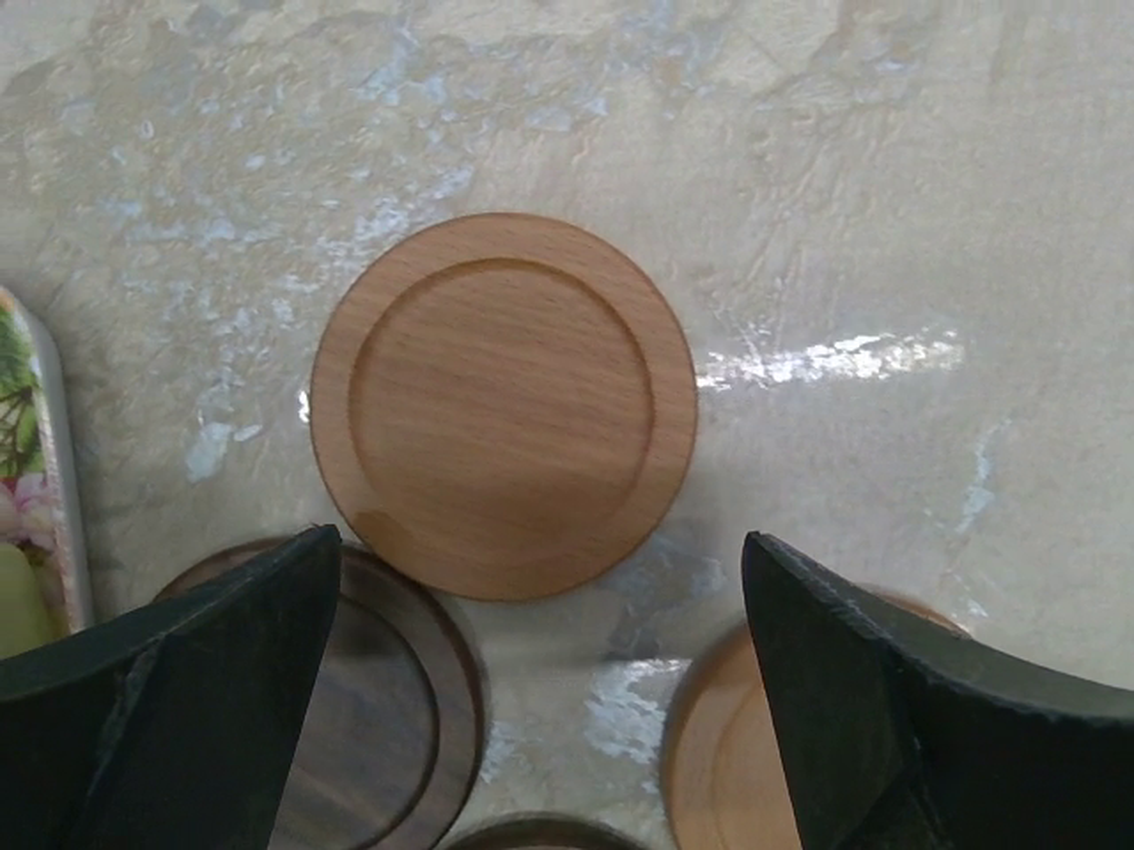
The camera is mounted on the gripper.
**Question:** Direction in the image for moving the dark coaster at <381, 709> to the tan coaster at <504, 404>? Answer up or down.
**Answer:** up

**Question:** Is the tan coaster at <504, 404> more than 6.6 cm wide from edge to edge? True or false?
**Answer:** true

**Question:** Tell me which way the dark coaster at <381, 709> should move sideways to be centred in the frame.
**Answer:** right

